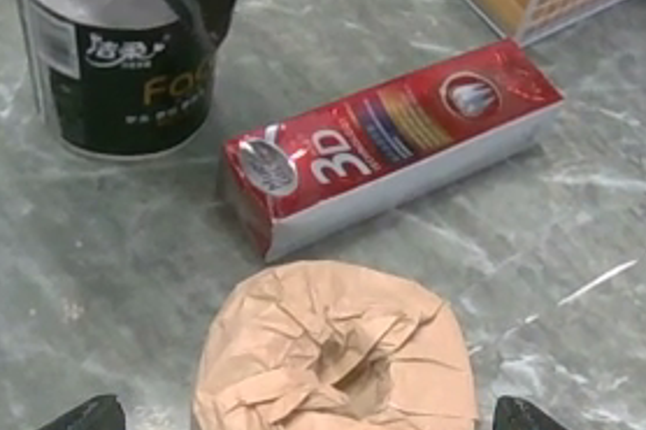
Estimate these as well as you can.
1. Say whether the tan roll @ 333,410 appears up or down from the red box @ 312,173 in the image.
down
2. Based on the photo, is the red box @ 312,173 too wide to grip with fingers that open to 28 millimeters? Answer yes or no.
Yes
